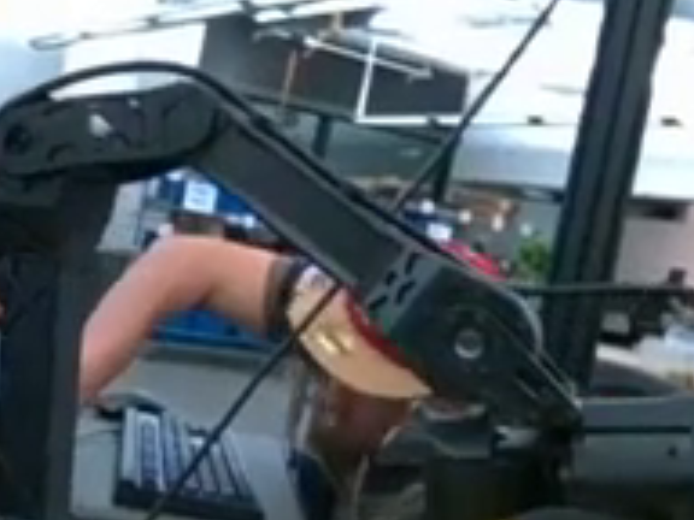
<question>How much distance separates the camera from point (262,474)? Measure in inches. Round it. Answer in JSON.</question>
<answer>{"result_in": 53}</answer>
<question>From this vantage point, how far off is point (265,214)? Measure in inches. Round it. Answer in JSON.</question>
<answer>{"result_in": 23}</answer>
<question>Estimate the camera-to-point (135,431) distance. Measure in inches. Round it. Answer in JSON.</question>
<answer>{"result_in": 55}</answer>
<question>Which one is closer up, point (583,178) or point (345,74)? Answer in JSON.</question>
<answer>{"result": "point (583,178)"}</answer>
